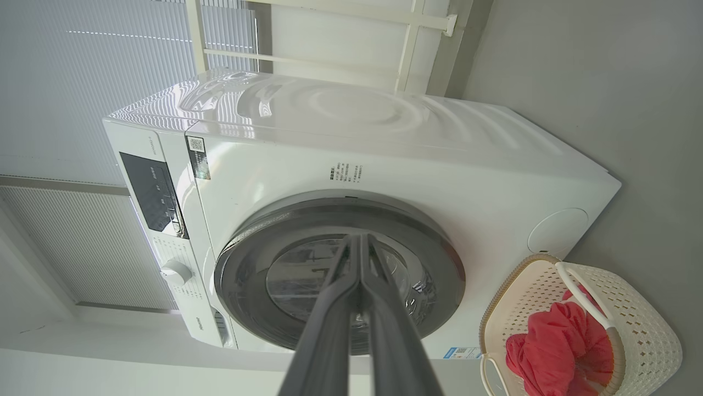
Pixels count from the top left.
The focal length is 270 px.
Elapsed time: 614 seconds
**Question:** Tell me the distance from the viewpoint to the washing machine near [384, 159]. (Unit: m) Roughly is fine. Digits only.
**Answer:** 0.40

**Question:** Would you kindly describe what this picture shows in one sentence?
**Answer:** A gripper is in front of a white front-loading washing machine with a dark round door, and a cream basket holding red fabric sits beside it, in a view turned on its side.

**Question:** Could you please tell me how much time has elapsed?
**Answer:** 614 seconds

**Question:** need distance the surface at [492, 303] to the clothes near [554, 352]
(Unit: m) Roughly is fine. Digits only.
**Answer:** 0.16

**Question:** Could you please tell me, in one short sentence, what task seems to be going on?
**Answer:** A gripper seems to be doing the laundry at a washing machine.

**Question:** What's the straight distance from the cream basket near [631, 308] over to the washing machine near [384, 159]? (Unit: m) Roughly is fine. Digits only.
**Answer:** 0.41

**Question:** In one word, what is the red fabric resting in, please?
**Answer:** Basket

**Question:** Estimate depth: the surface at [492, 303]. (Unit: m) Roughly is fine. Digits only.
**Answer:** 0.56

